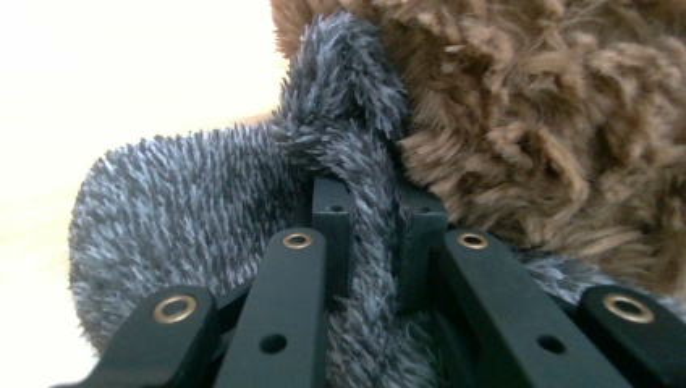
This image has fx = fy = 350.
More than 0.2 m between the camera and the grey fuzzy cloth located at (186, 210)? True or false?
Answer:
False
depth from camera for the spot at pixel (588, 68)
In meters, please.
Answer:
0.069 m
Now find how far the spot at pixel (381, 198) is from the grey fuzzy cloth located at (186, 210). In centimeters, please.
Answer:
5.4 cm
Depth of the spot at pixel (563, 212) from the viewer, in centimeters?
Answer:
7.7 cm
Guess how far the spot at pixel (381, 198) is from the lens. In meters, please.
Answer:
0.090 m
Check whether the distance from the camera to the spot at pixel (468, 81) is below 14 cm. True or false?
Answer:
True
